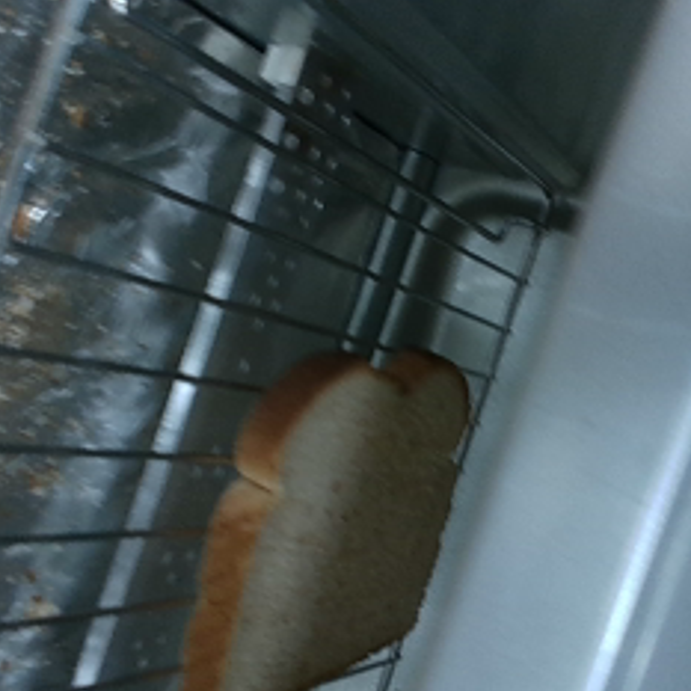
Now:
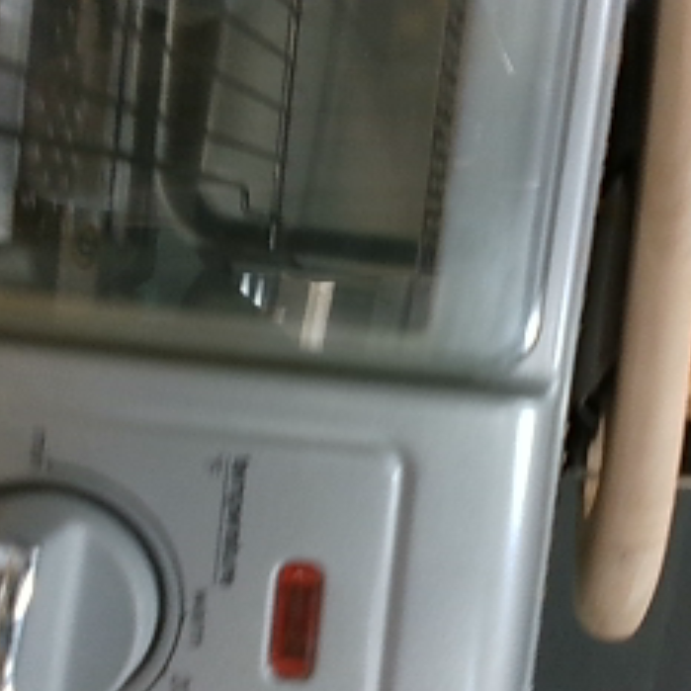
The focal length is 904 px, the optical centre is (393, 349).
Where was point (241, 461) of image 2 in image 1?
out of view
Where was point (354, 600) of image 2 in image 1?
out of view
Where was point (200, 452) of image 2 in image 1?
out of view
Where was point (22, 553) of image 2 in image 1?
out of view
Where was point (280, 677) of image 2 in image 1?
out of view
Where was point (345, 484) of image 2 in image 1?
out of view
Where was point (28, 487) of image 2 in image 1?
out of view
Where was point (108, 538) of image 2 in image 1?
out of view
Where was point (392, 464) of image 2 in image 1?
out of view
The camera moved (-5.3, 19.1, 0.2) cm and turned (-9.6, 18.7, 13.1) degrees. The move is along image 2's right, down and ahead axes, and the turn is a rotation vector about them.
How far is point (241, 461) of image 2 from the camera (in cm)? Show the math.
Same point in image 1: out of view, so can't triangulate
Estimated depth ≈ 13.6 cm
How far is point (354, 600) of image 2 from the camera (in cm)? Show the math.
Same point in image 1: out of view, so can't triangulate
Estimated depth ≈ 13.9 cm
